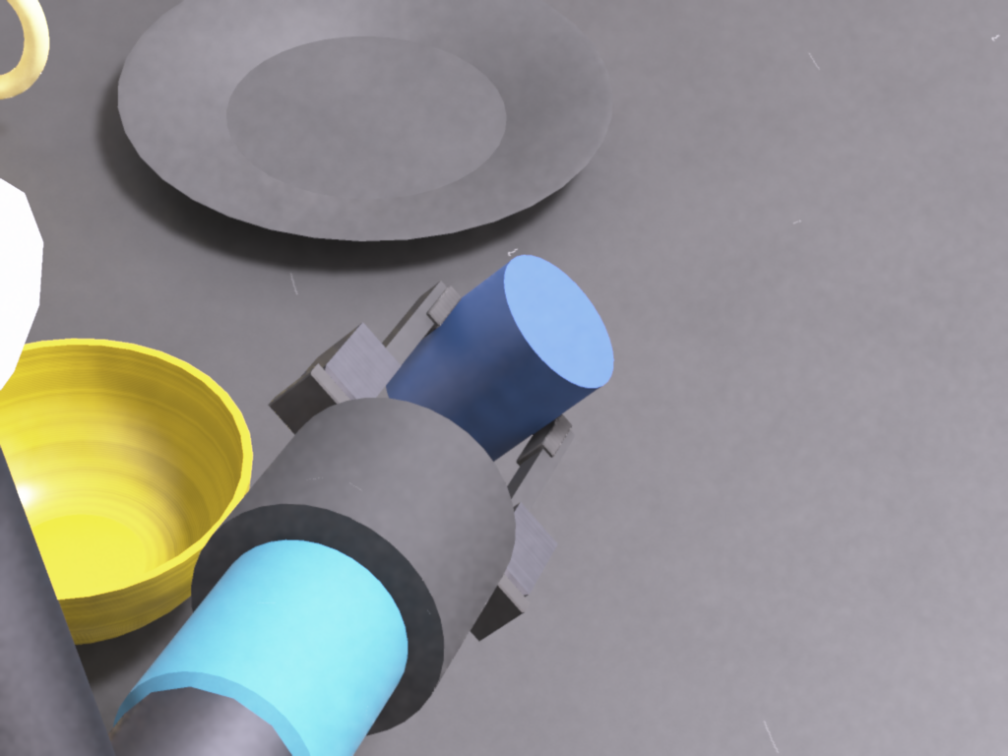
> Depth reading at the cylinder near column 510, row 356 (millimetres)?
Along the camera's viewing axis, the cylinder near column 510, row 356 is 698 mm out.
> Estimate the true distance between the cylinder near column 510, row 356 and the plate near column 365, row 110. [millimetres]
The plate near column 365, row 110 lies at a distance from the cylinder near column 510, row 356 of about 340 mm.
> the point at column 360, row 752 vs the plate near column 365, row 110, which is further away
Given the point at column 360, row 752 and the plate near column 365, row 110, the farther one from the lens is the plate near column 365, row 110.
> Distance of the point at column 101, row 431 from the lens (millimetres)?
Judging by eye, the point at column 101, row 431 is 831 mm from the camera.
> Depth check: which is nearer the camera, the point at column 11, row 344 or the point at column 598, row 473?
In the depth comparison of the point at column 11, row 344 and the point at column 598, row 473, the closer one is the point at column 11, row 344.
